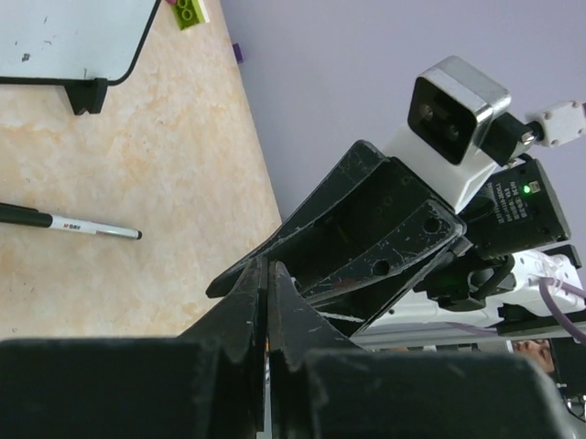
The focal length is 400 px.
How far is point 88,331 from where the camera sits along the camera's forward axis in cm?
29.7

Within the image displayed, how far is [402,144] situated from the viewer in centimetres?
23.7

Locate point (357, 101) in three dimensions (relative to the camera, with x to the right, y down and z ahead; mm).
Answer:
(120, -223, 753)

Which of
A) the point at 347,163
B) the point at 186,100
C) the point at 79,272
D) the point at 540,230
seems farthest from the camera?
the point at 186,100

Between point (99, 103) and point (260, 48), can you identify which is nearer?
point (99, 103)

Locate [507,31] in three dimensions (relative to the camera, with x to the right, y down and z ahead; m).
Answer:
(0.351, -0.309, 0.668)

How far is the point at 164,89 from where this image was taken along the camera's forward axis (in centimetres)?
46.5

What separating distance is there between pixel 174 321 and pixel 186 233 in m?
0.10

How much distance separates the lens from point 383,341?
2.512 feet

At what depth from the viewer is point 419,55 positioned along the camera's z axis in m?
0.71

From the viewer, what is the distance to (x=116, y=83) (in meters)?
0.34

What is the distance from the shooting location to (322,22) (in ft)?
2.37

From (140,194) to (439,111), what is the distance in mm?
294

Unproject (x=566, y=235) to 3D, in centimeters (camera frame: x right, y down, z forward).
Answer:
(16.8, 1.0, 25.4)

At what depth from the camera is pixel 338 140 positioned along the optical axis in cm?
78.4

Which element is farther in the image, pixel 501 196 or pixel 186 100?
pixel 186 100

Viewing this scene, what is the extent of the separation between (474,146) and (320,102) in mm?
592

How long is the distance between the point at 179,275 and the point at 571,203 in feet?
2.25

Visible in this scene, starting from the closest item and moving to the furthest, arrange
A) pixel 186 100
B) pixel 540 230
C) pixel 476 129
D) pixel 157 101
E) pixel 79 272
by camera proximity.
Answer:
pixel 476 129, pixel 540 230, pixel 79 272, pixel 157 101, pixel 186 100

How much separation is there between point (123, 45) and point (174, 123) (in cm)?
15.3

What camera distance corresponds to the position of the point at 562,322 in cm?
45.0

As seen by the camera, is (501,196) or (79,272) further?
(79,272)

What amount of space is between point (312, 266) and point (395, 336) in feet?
1.91
